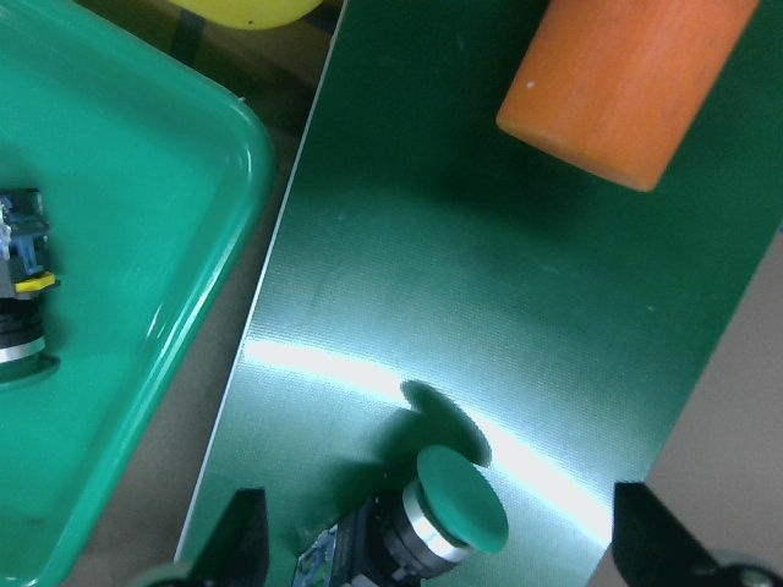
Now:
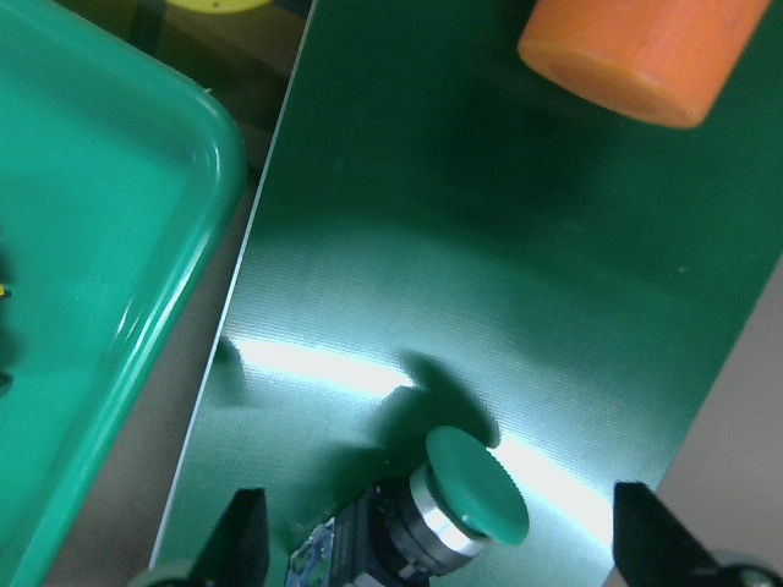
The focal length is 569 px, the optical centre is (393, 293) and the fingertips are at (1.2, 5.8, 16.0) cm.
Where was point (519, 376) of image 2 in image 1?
[506, 398]
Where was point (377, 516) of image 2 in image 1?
[374, 524]
